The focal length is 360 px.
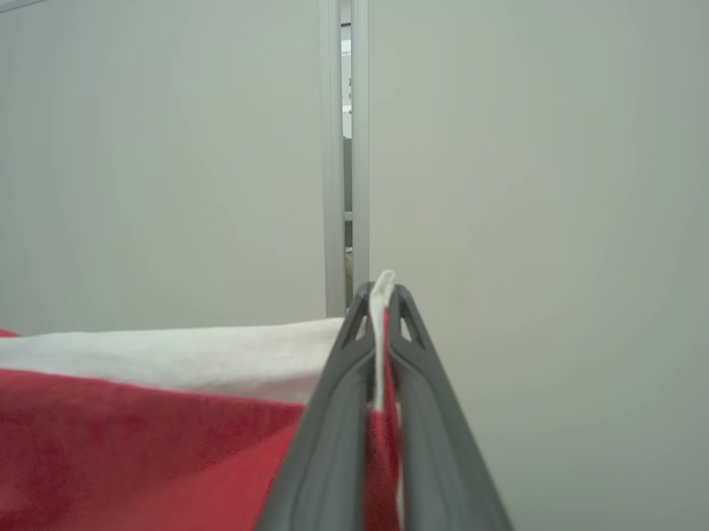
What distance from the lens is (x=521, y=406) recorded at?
47.2cm

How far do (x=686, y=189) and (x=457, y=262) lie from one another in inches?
10.65

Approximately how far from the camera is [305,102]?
0.484m

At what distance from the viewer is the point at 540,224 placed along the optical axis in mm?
435

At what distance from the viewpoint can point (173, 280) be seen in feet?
1.814

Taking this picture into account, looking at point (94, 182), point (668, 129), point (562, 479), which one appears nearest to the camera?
point (668, 129)

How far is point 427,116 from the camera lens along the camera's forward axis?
0.447 metres

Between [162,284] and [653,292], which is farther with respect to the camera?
[162,284]

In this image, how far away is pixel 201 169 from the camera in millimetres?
525

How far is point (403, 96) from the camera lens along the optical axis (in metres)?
0.450

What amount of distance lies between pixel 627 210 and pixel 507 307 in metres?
0.178

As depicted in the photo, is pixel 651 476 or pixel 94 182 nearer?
pixel 651 476

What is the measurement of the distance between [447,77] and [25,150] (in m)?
0.673

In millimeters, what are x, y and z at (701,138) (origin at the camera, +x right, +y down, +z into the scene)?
(390, -144, 379)

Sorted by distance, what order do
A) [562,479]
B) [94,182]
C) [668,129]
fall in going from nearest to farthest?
[668,129], [562,479], [94,182]

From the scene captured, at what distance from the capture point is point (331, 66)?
1.541 feet

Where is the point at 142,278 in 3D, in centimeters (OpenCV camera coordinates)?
(-32.9, 2.0, 57.4)

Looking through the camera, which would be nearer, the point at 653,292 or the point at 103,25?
the point at 653,292

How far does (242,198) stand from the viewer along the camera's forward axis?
20.09 inches

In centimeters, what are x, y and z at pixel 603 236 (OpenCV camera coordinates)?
(29.7, -3.5, 41.9)

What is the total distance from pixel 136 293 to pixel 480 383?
53.1 cm

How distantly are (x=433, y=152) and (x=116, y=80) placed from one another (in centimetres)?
48.3

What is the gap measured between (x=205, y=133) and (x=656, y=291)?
619 mm
